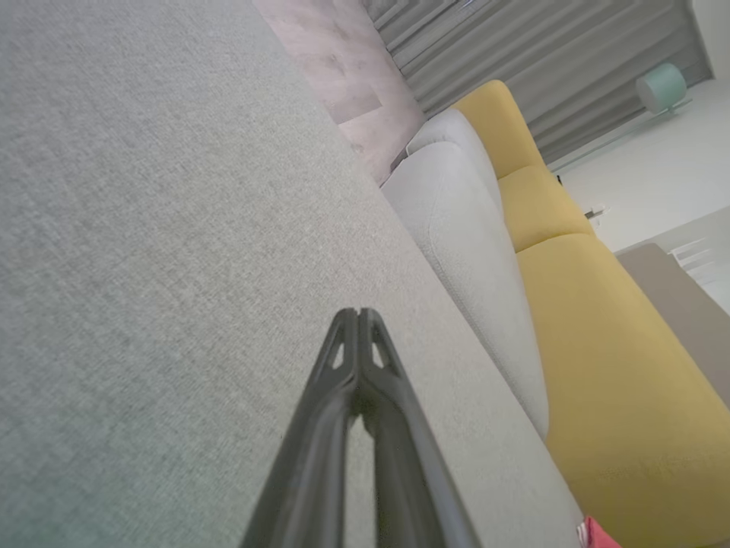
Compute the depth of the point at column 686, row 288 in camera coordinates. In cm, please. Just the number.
137.0

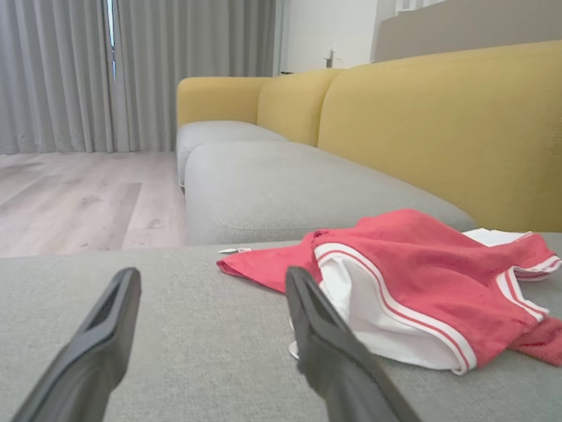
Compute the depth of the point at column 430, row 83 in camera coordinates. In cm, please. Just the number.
106.1

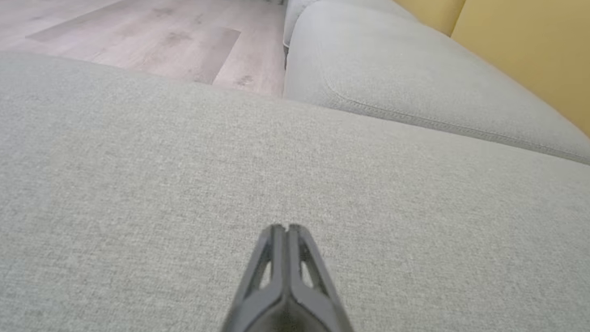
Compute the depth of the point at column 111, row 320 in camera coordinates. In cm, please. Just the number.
16.0

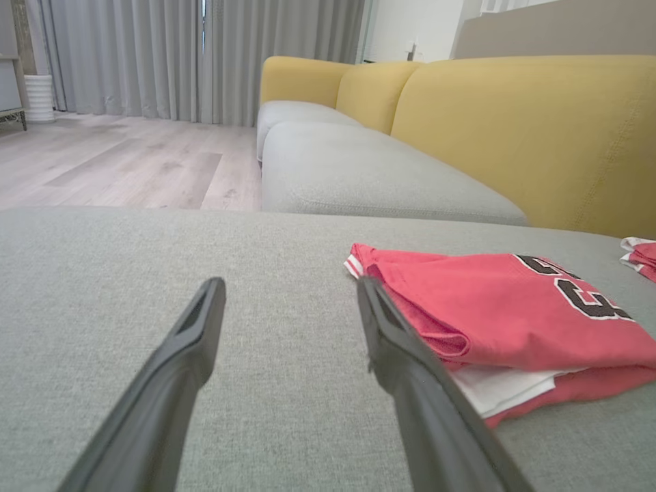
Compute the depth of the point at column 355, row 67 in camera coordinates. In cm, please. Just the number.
246.7

